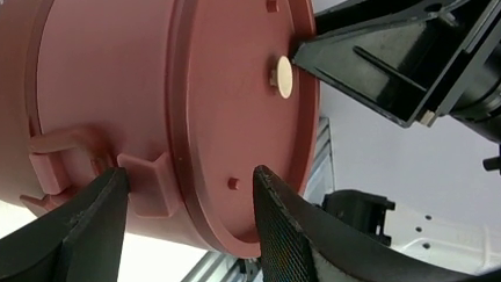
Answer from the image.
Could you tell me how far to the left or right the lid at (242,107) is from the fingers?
right 0.024 metres

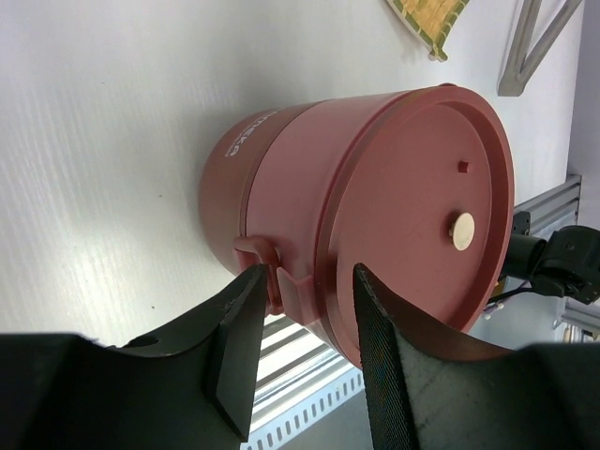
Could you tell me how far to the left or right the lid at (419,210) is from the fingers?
right 0.056 metres

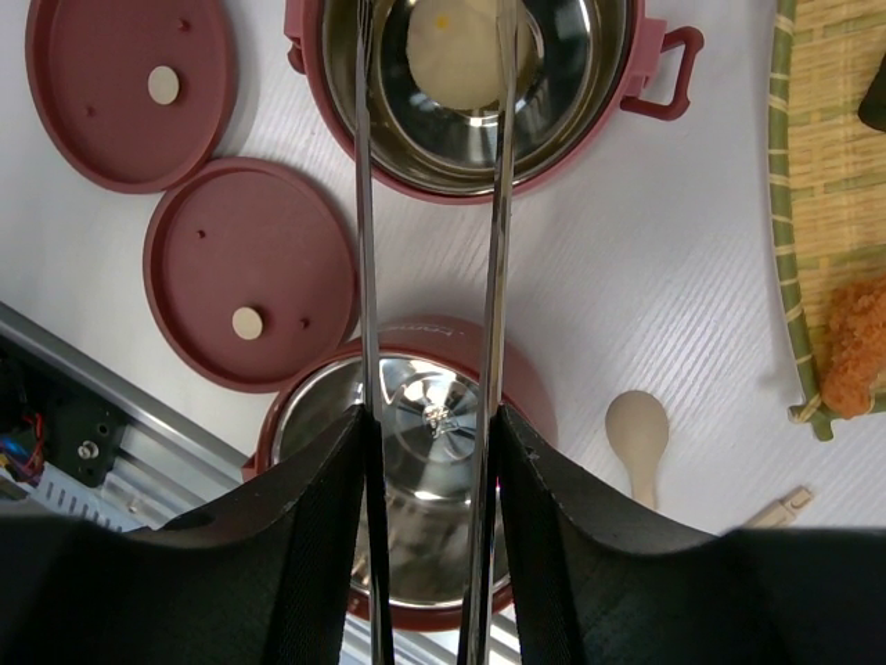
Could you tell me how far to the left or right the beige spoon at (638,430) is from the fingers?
right 0.116 metres

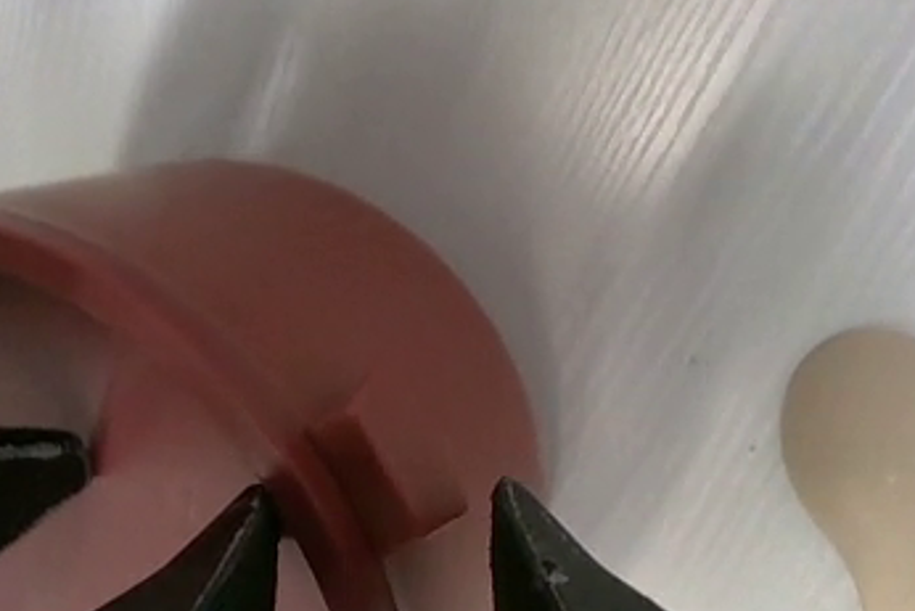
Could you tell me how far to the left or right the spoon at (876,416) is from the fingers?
right 0.093 metres

